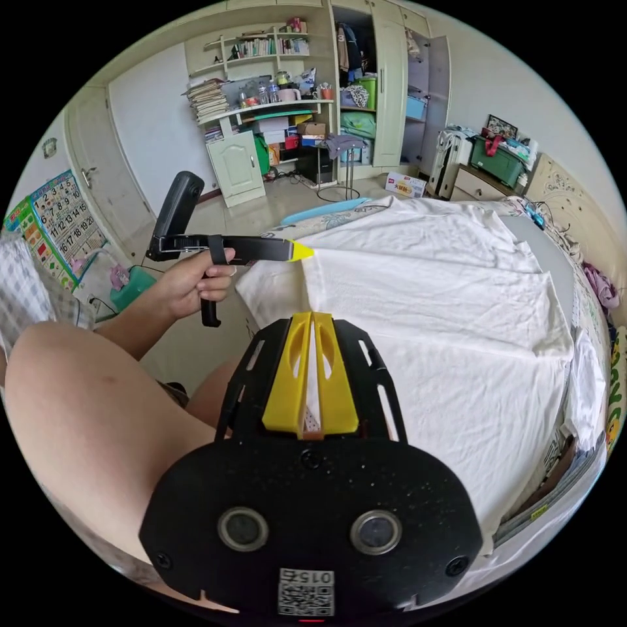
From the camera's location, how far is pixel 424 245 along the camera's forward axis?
1.052ft

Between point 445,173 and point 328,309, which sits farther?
point 445,173

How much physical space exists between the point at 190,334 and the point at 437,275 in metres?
1.22

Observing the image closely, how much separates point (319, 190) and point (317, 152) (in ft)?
1.28

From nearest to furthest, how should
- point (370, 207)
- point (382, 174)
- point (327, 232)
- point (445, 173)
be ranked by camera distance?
point (327, 232) → point (370, 207) → point (445, 173) → point (382, 174)

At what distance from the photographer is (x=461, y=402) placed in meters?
0.17

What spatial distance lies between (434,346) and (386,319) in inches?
2.93

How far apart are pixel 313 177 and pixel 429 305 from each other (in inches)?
79.05

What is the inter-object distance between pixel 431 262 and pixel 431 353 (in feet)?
0.60

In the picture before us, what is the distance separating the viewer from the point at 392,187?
1539 millimetres

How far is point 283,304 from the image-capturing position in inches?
10.18

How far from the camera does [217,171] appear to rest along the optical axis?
50.11 inches

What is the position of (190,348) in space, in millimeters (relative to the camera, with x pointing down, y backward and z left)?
(184, -945, 723)

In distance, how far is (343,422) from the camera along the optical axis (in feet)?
0.19

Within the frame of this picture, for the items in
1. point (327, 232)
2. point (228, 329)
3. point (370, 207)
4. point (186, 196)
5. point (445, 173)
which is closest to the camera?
point (186, 196)

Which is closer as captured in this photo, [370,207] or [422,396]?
[422,396]

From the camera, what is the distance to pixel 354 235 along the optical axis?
1.102 feet

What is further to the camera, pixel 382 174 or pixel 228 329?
pixel 382 174

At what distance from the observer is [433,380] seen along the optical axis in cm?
18.6

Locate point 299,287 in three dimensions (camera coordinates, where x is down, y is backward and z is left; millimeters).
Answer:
(-44, -270, 20)

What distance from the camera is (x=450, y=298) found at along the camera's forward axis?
24.8cm

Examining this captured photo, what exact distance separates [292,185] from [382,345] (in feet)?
7.11

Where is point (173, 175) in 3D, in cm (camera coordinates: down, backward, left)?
(-174.3, -147.2, 172.0)
